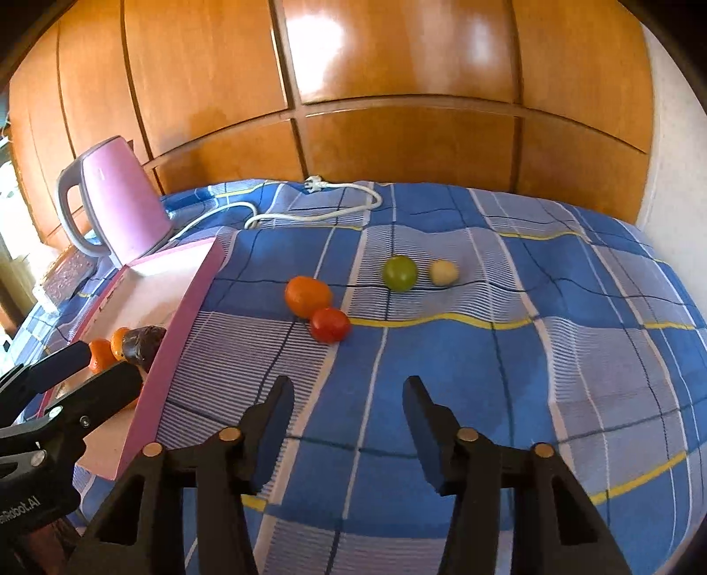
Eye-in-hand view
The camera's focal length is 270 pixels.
Work out how far the spot at (x=349, y=185) is from the camera's viewpoint. Reply in plain English. Answer: The camera is separated from the spot at (x=349, y=185) by 16.2 in.
Distance of the spot at (x=507, y=267) from the lens? Reply in plain English. Answer: The distance between the lens and the spot at (x=507, y=267) is 9.8 in.
How far is the spot at (x=320, y=346) from me, looking through this camera? Reply in plain English. Answer: Measured from the camera, the spot at (x=320, y=346) is 8.3 in away.
In terms of depth, which comes first from the camera: the spot at (x=321, y=228) or the spot at (x=233, y=326)? Reply in plain English. Answer: Between the spot at (x=321, y=228) and the spot at (x=233, y=326), the lens is nearest to the spot at (x=233, y=326).
If you measured straight from the spot at (x=507, y=267) to the spot at (x=563, y=201) with a ruler, what would you get? Reply in plain English. Answer: A string stretched from the spot at (x=507, y=267) to the spot at (x=563, y=201) would measure 13.2 in.
Could you tell me how far apart the spot at (x=320, y=346) and the spot at (x=360, y=110) really are? Reply in plain English. Answer: The distance of the spot at (x=320, y=346) from the spot at (x=360, y=110) is about 15.5 in.
